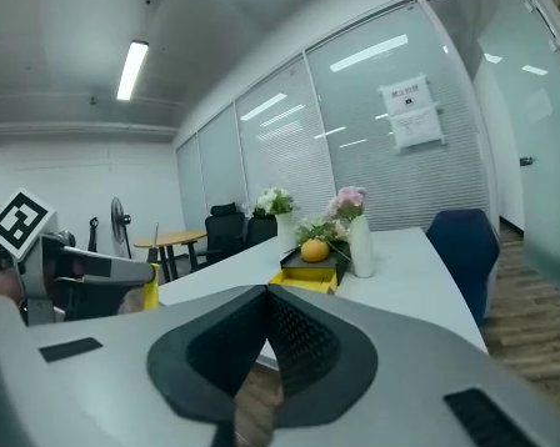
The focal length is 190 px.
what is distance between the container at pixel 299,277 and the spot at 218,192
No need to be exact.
Somewhere around 239 centimeters.

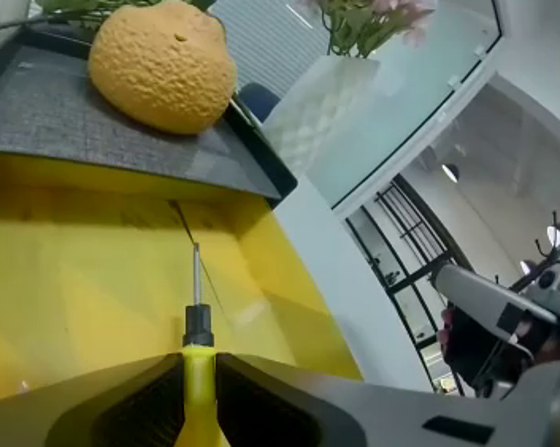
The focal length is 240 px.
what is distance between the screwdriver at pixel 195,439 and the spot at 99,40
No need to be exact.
Somewhere around 22 centimeters.

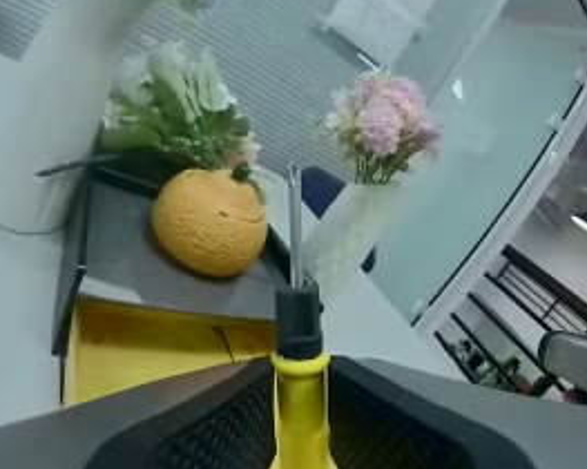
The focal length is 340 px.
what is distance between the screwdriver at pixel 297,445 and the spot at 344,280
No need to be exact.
Somewhere around 27 centimeters.

